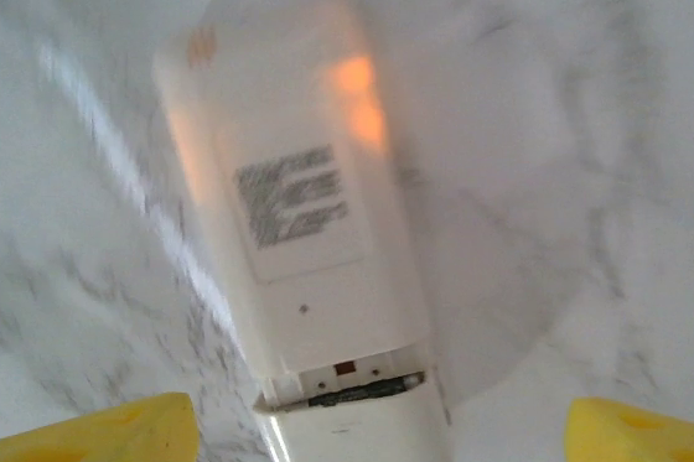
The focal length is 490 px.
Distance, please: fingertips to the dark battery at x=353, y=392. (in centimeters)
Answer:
4.3
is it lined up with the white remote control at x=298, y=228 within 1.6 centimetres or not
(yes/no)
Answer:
no
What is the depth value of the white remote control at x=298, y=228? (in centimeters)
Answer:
12.6
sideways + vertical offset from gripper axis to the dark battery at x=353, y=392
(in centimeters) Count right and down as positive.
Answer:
[-0.8, 2.5]
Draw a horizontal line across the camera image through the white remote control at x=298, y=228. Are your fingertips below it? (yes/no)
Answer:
yes
